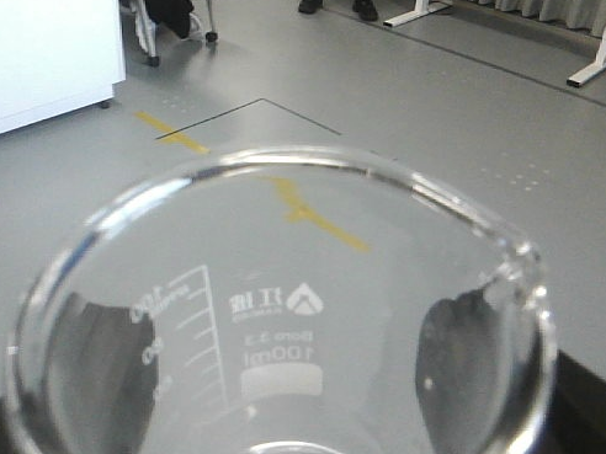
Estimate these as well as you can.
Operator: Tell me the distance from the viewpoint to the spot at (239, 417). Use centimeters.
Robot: Approx. 11.9 centimeters.
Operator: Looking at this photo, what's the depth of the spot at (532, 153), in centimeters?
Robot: Approx. 230.1 centimeters.
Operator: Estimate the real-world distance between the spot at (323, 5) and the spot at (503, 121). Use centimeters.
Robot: Approx. 160.2 centimeters.
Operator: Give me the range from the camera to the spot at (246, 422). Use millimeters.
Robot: Approx. 119 millimeters.
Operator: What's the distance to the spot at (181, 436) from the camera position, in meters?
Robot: Approx. 0.114 meters.
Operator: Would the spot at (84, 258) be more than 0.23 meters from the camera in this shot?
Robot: No.
